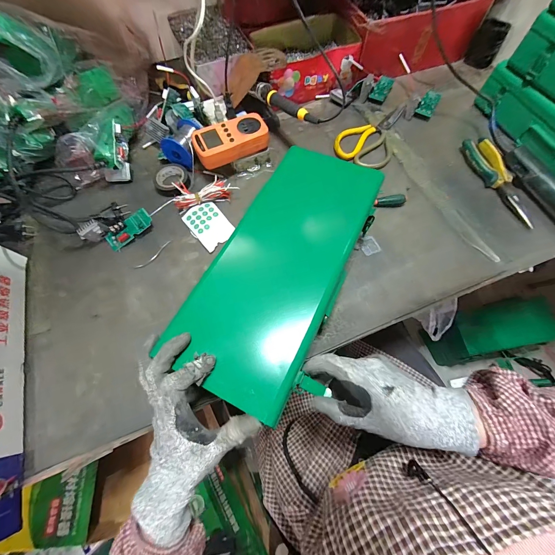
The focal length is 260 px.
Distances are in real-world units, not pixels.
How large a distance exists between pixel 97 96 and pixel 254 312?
1.573 ft

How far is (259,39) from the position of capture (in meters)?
0.574

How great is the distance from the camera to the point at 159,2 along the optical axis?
0.549 metres

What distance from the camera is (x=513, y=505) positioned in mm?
194

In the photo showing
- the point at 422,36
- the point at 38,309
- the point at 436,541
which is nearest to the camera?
the point at 436,541

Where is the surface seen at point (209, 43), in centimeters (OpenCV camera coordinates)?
(-14.2, -49.1, 54.6)

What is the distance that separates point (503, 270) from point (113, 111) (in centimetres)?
71.4

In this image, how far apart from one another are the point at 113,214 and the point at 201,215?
144mm

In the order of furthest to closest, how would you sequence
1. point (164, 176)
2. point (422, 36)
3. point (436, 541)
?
point (422, 36), point (164, 176), point (436, 541)

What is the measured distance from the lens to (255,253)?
357mm

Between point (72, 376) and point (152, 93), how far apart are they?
57.4 centimetres

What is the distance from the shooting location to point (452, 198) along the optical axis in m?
0.450

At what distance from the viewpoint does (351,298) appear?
15.60 inches

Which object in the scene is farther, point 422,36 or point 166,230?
point 422,36

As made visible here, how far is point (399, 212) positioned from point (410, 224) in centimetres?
2.9

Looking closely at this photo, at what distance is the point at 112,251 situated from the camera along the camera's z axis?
0.432 metres

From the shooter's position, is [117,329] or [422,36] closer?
[117,329]

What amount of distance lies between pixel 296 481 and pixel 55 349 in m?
0.411

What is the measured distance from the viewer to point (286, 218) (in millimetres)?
375

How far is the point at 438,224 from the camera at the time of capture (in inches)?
17.30

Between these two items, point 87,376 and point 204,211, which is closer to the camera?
point 87,376

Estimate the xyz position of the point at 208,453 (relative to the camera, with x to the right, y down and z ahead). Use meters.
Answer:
(-0.067, 0.171, 0.253)

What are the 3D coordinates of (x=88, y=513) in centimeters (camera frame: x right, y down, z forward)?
(-35.6, 44.3, 49.1)
